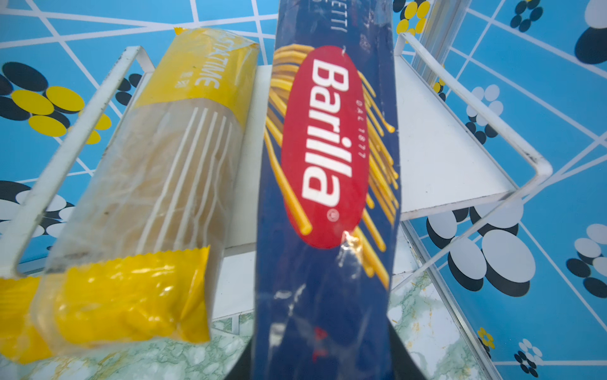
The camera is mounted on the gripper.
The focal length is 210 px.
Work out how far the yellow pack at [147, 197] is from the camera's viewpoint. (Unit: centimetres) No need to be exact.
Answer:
about 9 cm
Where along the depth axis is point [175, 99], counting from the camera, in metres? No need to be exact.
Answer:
about 0.14 m
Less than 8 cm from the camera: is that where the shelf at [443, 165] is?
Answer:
no
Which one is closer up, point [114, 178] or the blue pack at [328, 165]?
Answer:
the blue pack at [328, 165]
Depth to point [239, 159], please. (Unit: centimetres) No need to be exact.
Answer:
about 16 cm
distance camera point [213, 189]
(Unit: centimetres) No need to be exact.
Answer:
about 11 cm
